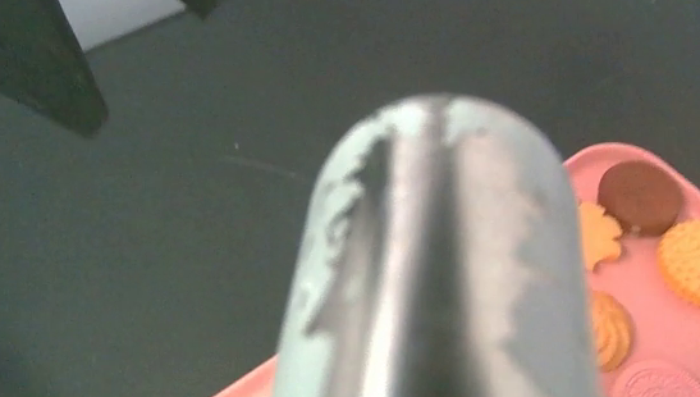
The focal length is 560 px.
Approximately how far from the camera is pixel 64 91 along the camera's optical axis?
0.493 ft

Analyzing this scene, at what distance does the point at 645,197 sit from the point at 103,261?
309mm

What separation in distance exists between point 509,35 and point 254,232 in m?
0.23

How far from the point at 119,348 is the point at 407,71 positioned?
0.25 m

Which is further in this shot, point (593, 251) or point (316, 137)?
point (316, 137)

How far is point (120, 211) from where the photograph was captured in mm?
357

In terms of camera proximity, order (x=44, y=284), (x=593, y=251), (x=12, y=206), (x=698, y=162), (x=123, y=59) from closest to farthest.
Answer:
(x=593, y=251) < (x=698, y=162) < (x=44, y=284) < (x=12, y=206) < (x=123, y=59)

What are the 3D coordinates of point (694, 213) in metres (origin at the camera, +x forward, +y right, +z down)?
(0.290, 0.192, 0.009)

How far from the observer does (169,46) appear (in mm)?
444

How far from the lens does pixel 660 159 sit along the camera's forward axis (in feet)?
1.05

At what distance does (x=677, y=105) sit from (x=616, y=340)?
179mm

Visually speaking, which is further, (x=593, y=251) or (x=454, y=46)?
(x=454, y=46)

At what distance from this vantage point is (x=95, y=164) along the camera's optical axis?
383mm

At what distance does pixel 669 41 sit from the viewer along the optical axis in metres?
0.37

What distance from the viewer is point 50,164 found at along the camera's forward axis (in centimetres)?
38.8

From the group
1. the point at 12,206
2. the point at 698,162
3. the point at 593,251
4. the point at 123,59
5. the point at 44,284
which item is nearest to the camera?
the point at 593,251

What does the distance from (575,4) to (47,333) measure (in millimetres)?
414

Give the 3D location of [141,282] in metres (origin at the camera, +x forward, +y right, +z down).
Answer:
(0.326, -0.115, 0.046)

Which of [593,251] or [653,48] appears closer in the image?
[593,251]

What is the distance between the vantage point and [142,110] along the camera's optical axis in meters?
0.41

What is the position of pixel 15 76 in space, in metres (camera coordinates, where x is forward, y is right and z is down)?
(0.147, -0.083, -0.031)

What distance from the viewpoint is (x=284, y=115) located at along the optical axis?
384mm

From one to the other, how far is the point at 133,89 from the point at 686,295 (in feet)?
1.26
